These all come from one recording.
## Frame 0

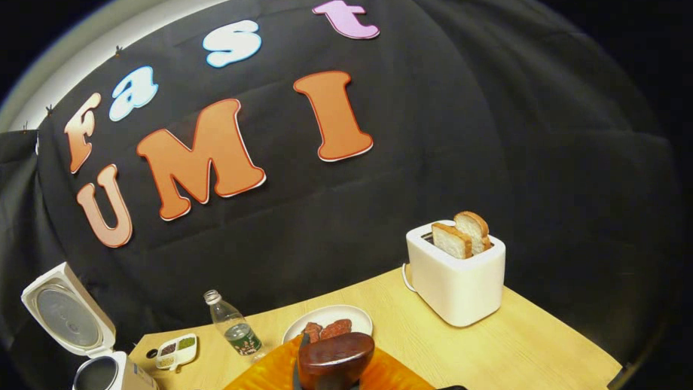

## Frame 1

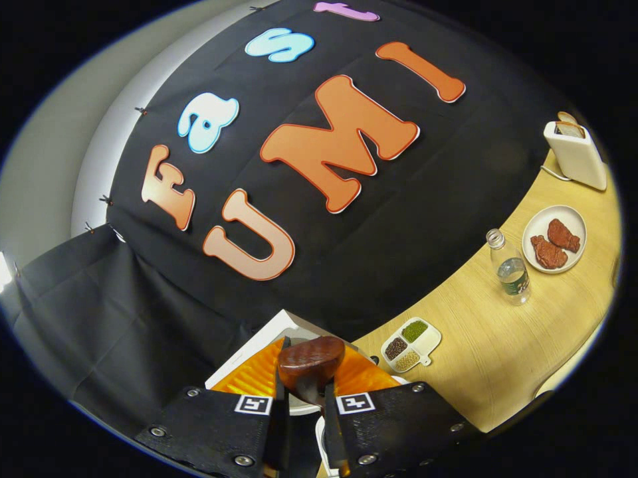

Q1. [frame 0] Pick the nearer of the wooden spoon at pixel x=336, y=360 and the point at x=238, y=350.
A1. wooden spoon at pixel x=336, y=360

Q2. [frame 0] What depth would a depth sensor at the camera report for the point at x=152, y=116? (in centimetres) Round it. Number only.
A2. 55

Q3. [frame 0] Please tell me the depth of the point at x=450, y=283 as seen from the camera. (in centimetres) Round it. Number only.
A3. 34

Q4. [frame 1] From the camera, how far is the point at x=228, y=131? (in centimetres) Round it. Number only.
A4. 53

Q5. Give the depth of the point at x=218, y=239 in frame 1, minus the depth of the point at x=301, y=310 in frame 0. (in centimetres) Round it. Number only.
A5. 13

